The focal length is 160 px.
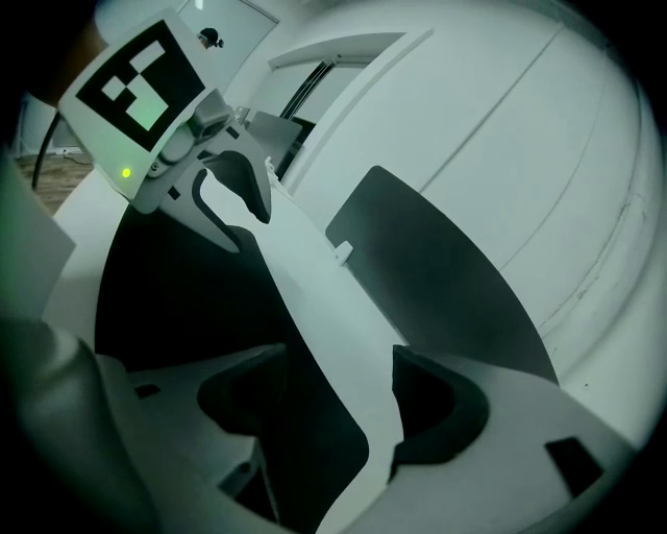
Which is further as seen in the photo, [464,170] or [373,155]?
[373,155]

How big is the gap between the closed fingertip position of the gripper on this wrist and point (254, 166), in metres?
0.167

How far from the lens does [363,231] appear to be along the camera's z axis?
379mm

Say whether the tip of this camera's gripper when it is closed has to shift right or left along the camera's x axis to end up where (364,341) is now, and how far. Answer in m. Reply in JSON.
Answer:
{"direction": "right", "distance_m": 0.061}

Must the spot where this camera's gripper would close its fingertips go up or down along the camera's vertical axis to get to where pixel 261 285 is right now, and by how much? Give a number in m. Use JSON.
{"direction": "up", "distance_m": 0.027}

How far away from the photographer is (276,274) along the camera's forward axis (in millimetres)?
263

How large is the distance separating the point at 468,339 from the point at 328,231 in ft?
1.429

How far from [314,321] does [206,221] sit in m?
0.199

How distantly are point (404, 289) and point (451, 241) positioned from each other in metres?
0.141

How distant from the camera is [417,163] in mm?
392

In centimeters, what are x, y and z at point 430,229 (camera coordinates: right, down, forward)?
(19.6, -7.7, 28.9)

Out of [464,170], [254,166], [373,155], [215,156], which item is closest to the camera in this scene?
[215,156]

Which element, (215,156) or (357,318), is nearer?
(215,156)

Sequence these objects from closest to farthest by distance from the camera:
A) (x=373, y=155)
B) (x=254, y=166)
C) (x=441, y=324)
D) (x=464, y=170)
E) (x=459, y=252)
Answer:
(x=254, y=166), (x=459, y=252), (x=441, y=324), (x=464, y=170), (x=373, y=155)

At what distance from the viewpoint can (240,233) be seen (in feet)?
0.840

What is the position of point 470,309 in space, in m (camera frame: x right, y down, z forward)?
(0.268, 0.083, 0.250)

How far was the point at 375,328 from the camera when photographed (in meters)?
0.326

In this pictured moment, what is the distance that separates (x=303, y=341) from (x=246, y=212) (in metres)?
0.316

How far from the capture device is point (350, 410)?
0.166 meters

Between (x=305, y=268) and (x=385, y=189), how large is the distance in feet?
0.848

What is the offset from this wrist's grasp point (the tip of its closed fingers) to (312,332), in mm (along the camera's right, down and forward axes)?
(-29, 46, 121)

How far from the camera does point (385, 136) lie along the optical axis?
433 millimetres

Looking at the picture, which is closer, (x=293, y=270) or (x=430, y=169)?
(x=293, y=270)

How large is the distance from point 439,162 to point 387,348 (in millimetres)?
518

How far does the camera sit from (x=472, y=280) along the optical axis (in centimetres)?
24.7

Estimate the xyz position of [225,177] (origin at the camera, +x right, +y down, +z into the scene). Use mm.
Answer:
(-127, -103, 145)

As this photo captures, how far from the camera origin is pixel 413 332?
0.326 metres
